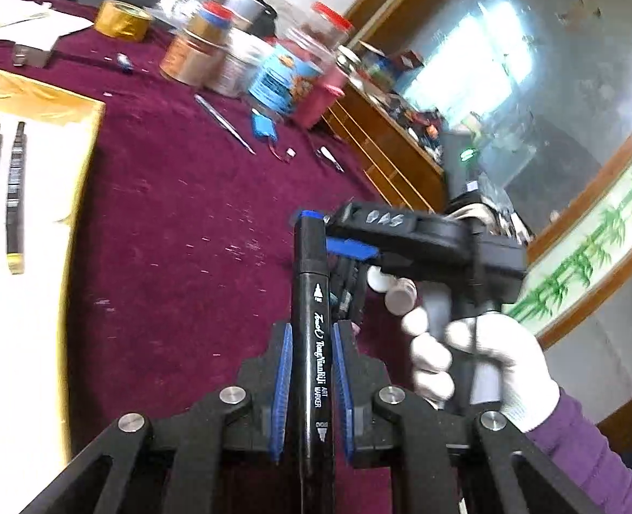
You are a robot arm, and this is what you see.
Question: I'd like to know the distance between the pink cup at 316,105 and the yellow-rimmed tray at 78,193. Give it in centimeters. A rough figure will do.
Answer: approximately 52 centimeters

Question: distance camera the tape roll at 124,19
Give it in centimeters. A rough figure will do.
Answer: approximately 39 centimeters

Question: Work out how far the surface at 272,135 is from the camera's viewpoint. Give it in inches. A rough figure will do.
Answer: approximately 19 inches

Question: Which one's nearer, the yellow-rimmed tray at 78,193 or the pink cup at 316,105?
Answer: the yellow-rimmed tray

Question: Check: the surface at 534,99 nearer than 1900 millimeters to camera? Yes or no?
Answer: yes

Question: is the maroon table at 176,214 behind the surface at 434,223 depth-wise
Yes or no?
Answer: yes

